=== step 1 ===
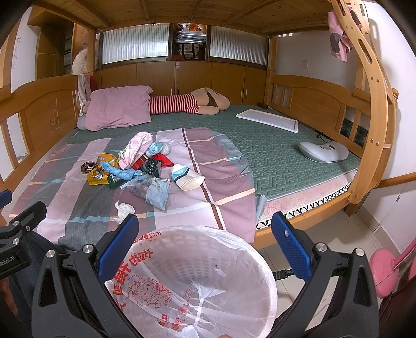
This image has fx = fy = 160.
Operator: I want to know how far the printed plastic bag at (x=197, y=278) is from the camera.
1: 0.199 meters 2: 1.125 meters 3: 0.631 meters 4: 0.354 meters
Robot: 4: 0.354 meters
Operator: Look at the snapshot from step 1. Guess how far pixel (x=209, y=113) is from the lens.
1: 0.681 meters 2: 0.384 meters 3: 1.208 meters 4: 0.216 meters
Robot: 3: 1.208 meters
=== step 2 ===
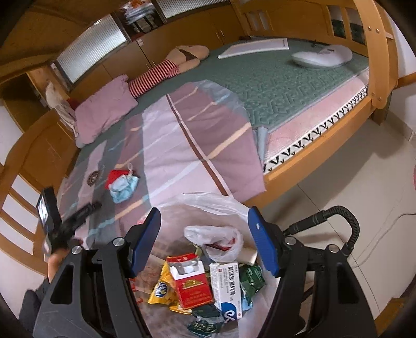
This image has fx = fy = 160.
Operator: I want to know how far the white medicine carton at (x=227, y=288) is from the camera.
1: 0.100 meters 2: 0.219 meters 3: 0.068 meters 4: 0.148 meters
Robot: 2: 0.219 meters
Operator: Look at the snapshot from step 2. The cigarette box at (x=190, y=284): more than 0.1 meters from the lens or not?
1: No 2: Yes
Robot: 2: Yes
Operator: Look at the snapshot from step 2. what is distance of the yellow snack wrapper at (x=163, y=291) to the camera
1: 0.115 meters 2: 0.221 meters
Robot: 2: 0.221 meters
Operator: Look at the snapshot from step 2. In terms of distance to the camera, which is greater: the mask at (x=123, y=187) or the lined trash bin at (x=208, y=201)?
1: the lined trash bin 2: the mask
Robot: 2: the mask
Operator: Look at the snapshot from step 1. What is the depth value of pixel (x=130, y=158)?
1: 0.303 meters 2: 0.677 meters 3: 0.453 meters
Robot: 3: 0.453 meters
